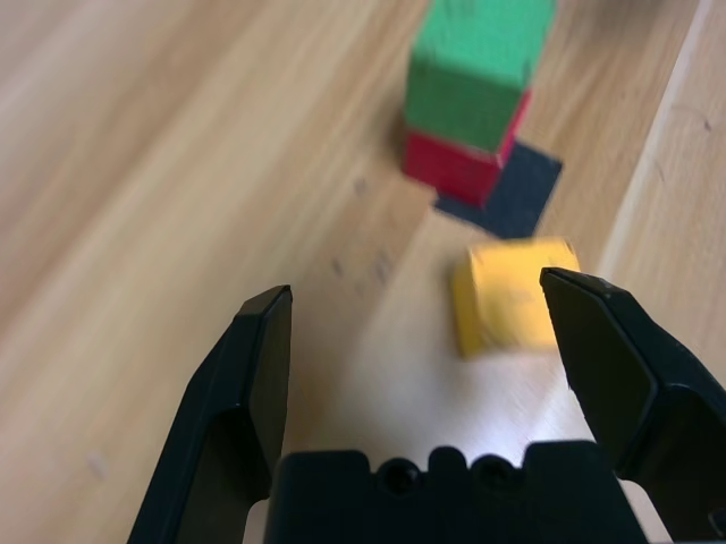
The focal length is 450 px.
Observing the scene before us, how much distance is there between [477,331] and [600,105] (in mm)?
148

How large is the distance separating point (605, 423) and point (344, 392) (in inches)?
4.35

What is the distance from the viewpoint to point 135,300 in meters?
0.200

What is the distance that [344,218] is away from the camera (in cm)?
21.0

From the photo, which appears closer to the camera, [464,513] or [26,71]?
[464,513]

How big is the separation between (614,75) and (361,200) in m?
0.152

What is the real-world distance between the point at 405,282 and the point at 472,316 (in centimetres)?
4.0

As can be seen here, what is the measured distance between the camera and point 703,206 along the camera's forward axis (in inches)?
8.20

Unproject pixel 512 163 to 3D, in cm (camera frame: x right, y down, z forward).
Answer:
(7.2, -5.4, 21.8)

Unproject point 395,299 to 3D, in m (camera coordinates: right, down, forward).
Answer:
(0.014, 0.011, 0.198)

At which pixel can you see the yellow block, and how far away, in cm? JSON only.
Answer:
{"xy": [511, 295], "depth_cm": 16.0}

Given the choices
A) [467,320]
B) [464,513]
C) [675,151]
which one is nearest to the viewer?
[464,513]

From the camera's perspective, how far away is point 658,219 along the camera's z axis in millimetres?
206

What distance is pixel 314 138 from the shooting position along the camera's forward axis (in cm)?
22.2

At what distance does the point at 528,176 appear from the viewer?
21.5 cm

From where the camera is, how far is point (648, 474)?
0.269 feet

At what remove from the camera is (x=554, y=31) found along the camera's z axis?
0.800ft
